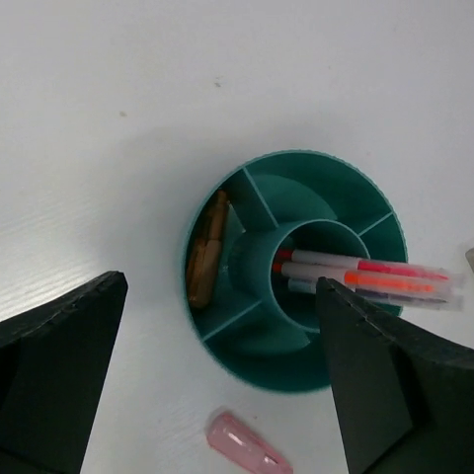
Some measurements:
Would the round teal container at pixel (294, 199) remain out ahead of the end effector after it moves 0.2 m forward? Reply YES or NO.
NO

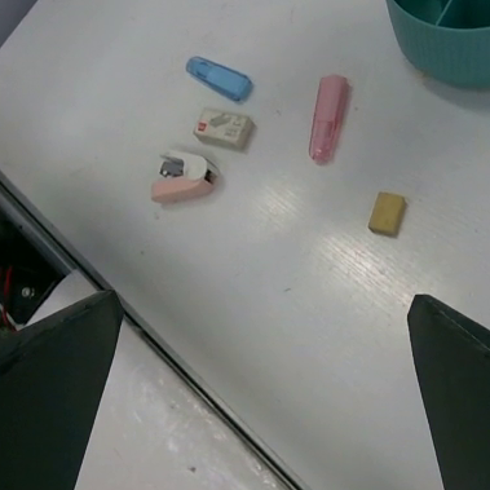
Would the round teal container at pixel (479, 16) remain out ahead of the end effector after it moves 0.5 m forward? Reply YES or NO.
NO

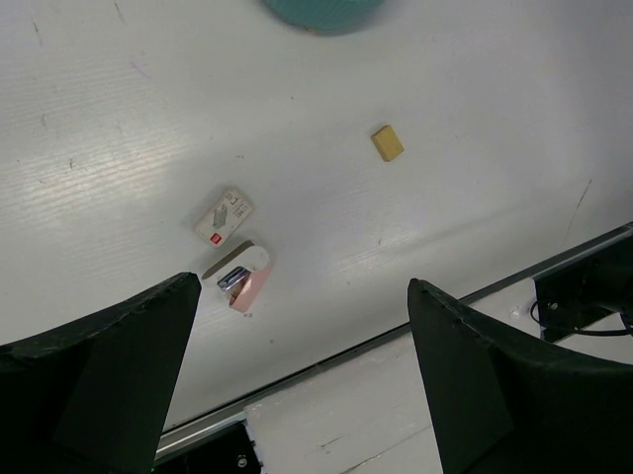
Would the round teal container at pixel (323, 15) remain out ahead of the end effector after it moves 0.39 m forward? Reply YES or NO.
NO

